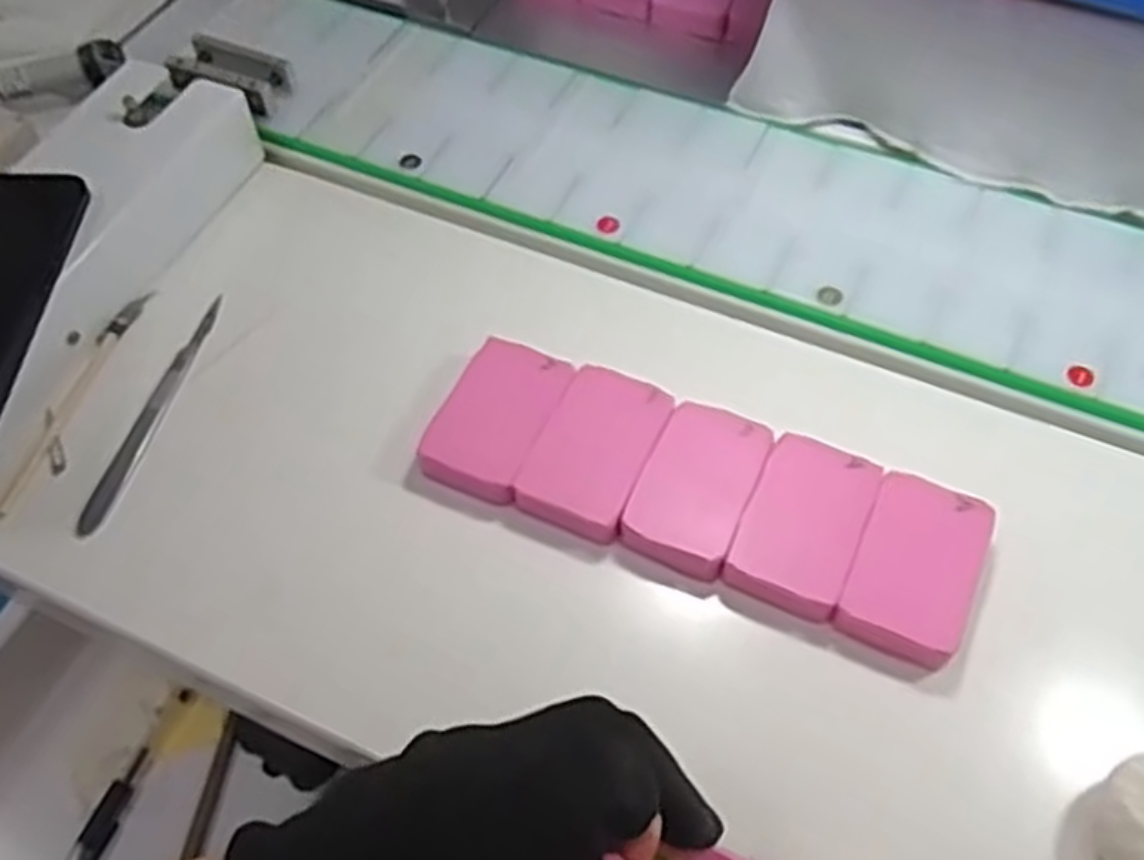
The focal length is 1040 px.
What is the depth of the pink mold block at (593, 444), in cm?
43.9
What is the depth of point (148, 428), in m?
0.464
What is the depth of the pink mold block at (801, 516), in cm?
41.9
